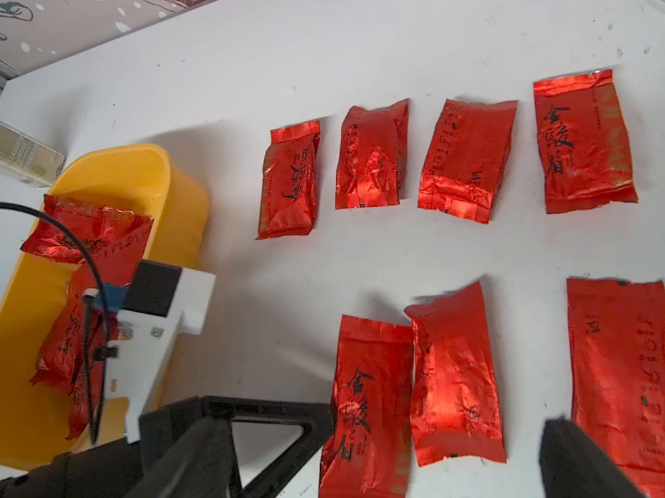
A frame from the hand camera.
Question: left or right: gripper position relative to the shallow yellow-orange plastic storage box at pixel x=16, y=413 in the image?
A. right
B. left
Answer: A.

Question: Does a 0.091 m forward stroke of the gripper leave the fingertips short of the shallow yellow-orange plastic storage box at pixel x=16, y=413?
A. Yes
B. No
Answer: A.

